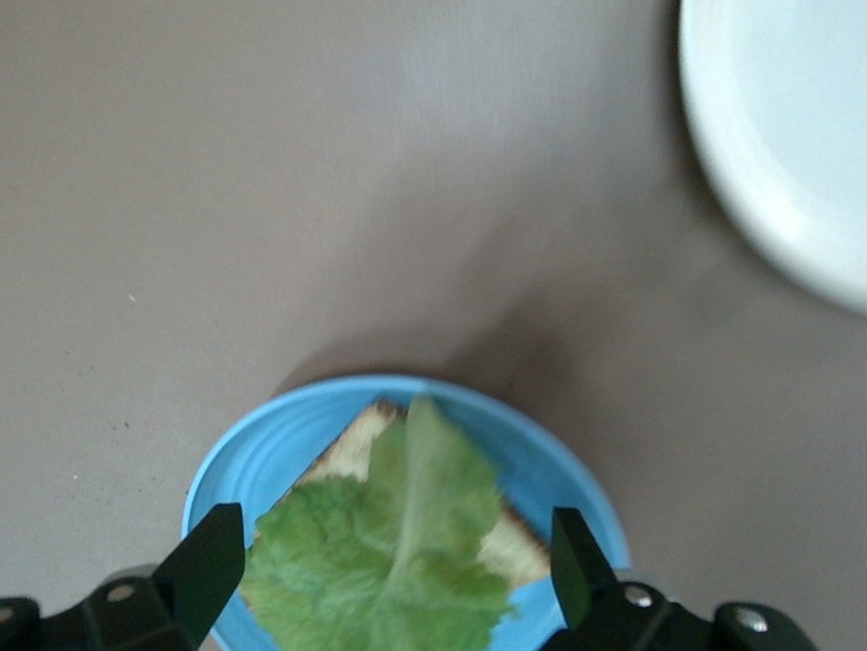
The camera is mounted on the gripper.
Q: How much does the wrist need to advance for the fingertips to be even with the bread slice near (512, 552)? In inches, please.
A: Around 2.5 inches forward.
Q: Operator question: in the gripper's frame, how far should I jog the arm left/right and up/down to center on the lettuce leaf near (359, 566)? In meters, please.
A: The gripper should go 0.023 meters to the left and 0.052 meters down.
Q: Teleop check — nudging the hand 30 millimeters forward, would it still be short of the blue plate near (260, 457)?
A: Yes.
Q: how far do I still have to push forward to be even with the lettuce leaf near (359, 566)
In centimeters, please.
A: 6.0 centimeters in the pointing direction.
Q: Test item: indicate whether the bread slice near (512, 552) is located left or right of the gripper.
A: Should be right.
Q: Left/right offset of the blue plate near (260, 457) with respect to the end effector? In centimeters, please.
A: 6.8 centimeters to the left, roughly.
